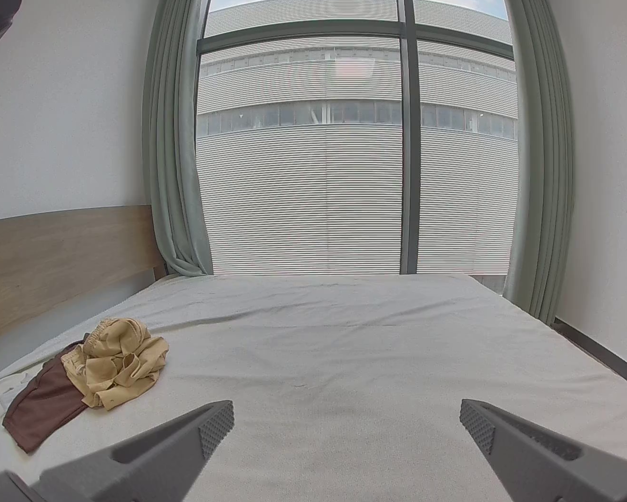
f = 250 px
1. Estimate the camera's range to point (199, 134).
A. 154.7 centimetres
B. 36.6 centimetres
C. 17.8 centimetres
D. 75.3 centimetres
A
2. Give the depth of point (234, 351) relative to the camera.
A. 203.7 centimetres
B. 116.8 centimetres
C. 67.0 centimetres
C
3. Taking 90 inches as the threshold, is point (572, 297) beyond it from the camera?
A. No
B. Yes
A
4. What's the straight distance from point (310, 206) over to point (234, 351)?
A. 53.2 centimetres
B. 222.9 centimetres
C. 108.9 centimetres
C
